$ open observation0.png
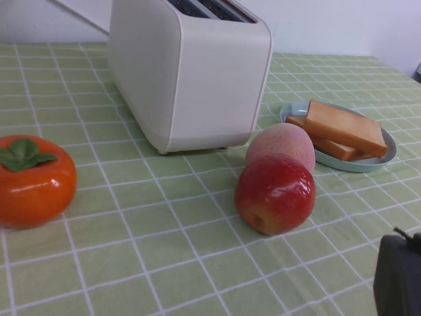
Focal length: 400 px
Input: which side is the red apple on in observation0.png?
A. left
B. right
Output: B. right
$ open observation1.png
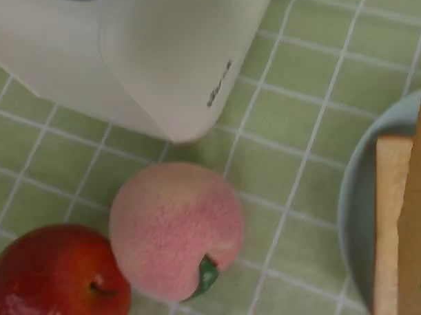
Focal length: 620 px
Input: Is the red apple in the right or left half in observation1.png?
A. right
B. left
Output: B. left
